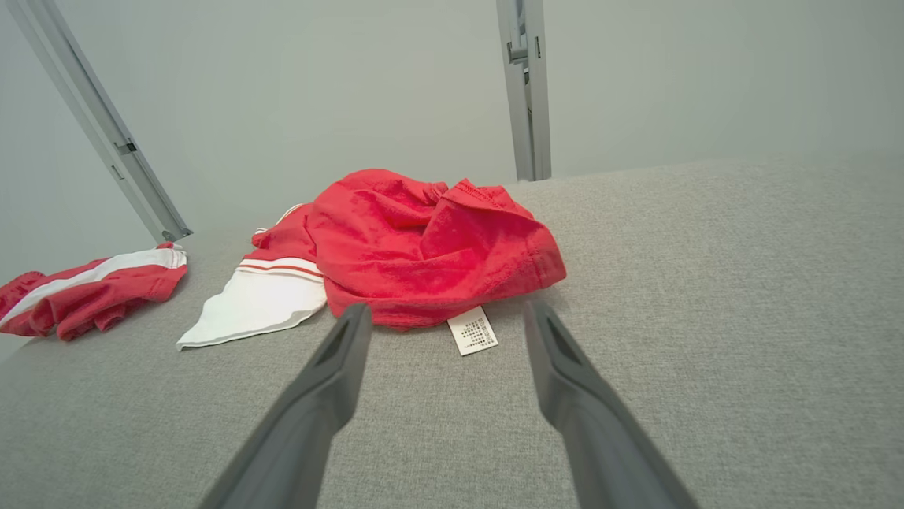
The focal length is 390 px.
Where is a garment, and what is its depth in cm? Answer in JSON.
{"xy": [75, 300], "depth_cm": 38.9}
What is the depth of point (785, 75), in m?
0.615
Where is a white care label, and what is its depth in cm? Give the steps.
Position in the image: (474, 336)
Opposite edges: (463, 312), (480, 350)
Span in pixels = √((480 - 463)² + (350 - 312)²) = 42 px
Real span ≈ 3.0 cm
Depth = focal length · real span / span in pixels = 390 · 3.0 / 42 = 27.9 cm
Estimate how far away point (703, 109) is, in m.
0.676
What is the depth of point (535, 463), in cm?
19.5
